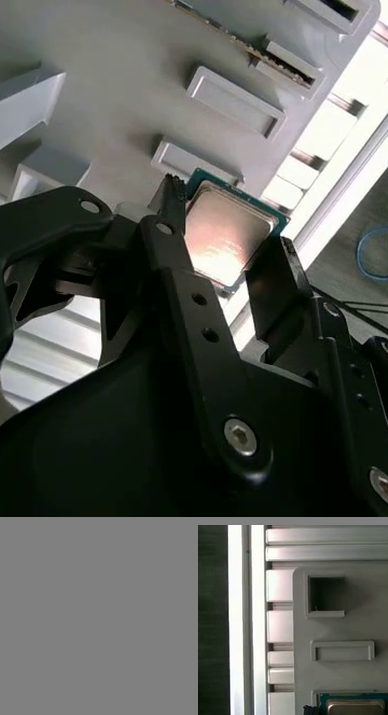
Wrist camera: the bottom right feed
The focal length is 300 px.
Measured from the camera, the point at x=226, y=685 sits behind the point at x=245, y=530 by 896 mm.
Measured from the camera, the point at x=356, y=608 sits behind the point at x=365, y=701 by 130 mm.
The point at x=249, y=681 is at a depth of 305 mm.
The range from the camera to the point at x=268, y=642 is 300 mm.
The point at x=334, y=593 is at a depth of 281 mm.
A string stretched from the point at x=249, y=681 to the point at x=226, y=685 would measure 932 mm.
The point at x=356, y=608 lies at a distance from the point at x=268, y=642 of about 92 mm.
